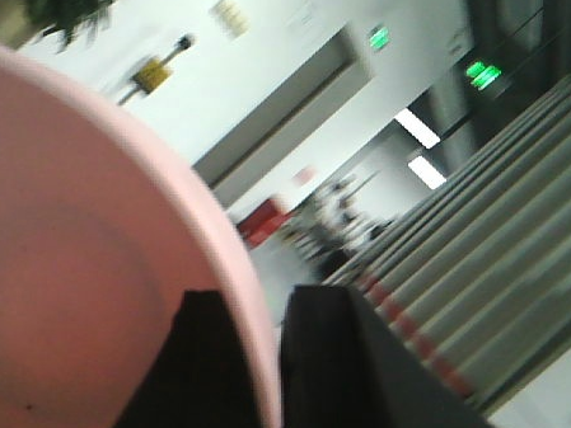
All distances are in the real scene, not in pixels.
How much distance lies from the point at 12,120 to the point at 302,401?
0.078m

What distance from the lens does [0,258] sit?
149 millimetres

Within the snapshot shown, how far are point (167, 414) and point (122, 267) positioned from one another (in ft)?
0.231

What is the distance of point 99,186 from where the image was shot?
13.3 centimetres

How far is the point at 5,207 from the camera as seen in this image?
0.143 m

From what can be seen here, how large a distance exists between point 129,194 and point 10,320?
50mm

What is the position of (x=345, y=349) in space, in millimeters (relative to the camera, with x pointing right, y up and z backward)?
(9, -20, -97)

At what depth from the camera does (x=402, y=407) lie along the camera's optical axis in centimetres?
8.2

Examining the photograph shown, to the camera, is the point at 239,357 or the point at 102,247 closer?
the point at 239,357

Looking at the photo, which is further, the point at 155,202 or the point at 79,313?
the point at 79,313

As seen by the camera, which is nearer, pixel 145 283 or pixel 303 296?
pixel 303 296

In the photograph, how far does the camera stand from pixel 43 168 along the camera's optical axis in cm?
13.4

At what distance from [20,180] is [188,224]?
0.068 m

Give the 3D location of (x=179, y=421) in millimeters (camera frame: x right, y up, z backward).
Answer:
(-13, -26, -80)

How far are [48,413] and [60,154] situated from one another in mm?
66

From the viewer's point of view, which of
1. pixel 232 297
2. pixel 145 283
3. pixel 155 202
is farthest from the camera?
pixel 145 283

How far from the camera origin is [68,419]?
153 mm

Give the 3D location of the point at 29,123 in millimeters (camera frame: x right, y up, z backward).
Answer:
(-50, 18, -121)

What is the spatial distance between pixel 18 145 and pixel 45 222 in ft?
0.081

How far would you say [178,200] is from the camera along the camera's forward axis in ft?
0.290

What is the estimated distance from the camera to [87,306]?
150 mm

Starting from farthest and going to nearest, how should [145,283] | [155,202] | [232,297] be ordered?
[145,283] > [155,202] > [232,297]

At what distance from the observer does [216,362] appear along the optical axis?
0.300 feet
